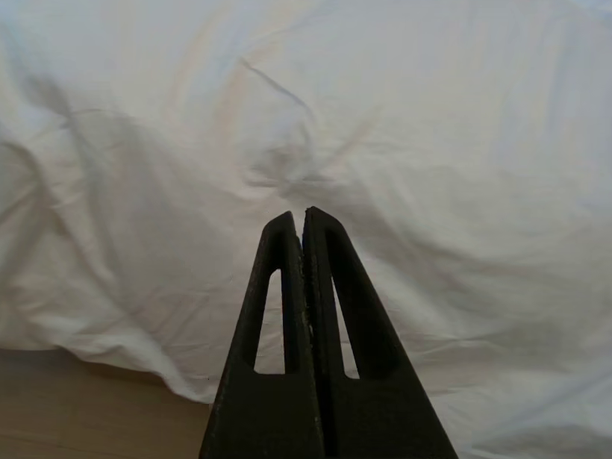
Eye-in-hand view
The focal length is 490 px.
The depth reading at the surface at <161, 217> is 0.421 meters.
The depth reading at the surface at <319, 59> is 0.459 meters.
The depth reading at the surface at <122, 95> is 0.415 meters.
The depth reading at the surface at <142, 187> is 0.417 meters.
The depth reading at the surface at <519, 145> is 0.425 meters.
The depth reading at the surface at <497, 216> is 0.408 meters.
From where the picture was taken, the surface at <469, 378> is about 0.454 meters away.
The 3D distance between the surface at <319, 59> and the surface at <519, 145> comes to 0.189 meters.
